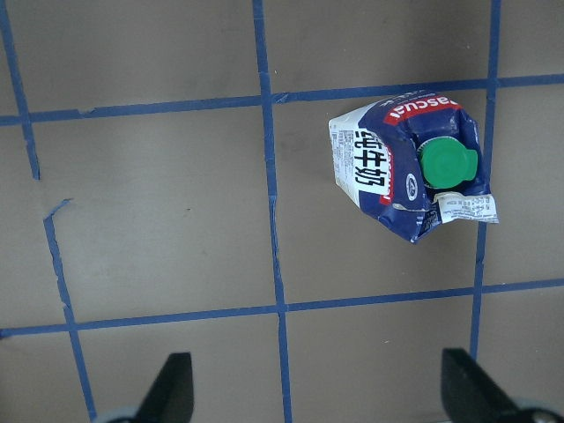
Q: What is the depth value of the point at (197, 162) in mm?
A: It's 432 mm away.
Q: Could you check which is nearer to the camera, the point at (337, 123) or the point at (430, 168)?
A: The point at (430, 168) is nearer the lens.
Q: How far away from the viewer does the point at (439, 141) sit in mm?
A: Estimated at 252 mm.
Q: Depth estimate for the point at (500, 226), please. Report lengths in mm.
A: 470 mm.
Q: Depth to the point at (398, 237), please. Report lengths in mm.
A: It's 467 mm away.
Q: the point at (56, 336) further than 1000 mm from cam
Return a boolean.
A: false
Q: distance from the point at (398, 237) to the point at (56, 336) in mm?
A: Roughly 413 mm.
